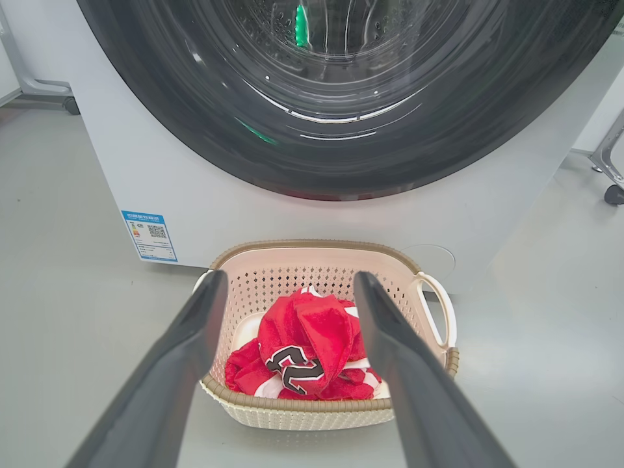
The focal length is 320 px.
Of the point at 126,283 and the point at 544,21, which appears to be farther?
the point at 126,283

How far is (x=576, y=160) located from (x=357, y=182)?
96.2cm

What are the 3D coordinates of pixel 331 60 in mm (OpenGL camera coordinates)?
(20, 184, -346)

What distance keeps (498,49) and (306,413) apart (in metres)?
0.37

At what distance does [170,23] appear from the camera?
11.85 inches

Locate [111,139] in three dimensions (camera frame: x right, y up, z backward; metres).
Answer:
(-0.247, 0.117, -0.385)

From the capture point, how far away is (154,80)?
1.059 feet

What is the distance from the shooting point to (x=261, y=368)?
13.41 inches

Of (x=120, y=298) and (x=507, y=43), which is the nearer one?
(x=507, y=43)

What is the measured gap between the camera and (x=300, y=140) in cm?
35.3

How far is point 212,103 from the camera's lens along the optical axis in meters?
0.34

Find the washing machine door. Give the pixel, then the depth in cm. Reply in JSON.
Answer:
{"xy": [348, 169], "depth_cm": 36.0}

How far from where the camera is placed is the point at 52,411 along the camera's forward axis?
0.32m

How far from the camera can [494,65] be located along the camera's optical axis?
299 mm

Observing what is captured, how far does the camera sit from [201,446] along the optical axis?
0.34 metres

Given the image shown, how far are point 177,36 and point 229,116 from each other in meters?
0.09

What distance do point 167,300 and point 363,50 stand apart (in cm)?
40.7
